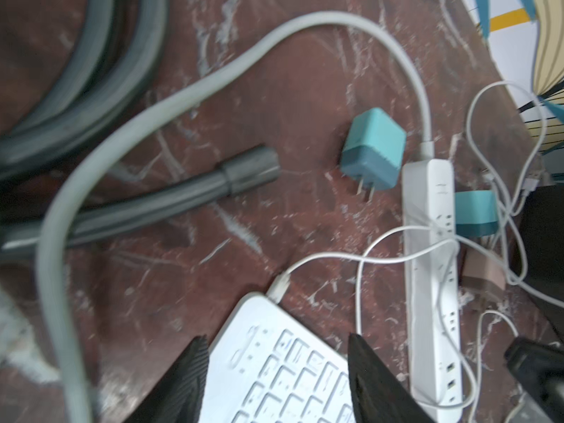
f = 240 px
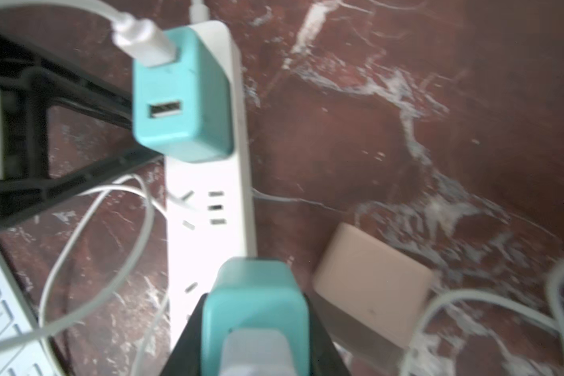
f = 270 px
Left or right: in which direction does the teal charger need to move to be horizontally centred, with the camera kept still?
right
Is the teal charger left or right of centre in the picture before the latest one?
right
